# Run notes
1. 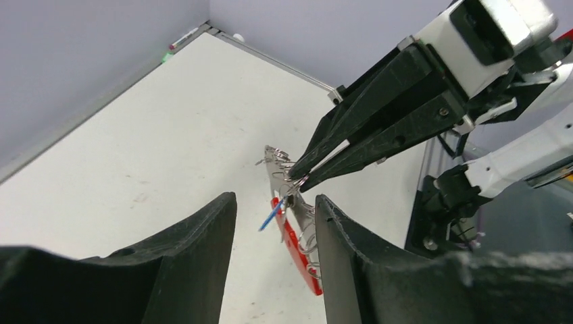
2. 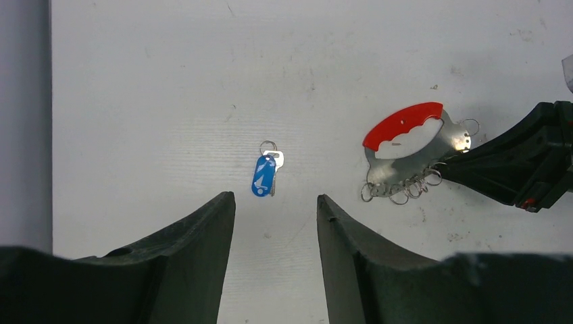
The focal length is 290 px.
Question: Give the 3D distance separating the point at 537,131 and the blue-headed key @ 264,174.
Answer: roughly 26.9 cm

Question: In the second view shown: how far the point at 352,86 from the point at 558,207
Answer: It's about 32.6 cm.

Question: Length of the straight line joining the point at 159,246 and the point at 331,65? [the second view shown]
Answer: It comes to 32.6 cm.

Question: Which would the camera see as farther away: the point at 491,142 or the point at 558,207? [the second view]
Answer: The point at 558,207.

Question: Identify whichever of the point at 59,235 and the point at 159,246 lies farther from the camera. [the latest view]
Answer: The point at 59,235 is the farther one.

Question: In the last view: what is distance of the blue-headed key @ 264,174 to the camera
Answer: Somewhere near 33.7 cm.

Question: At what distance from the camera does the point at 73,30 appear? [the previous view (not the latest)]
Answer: It's about 52.9 cm away.

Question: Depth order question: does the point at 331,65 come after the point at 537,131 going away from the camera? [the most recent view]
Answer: yes

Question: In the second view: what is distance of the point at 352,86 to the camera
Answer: That's 35.9 cm.

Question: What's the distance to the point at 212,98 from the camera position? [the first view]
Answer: The point at 212,98 sits about 70.9 cm away.

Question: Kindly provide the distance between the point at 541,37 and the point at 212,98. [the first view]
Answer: Roughly 64.7 cm in a straight line.

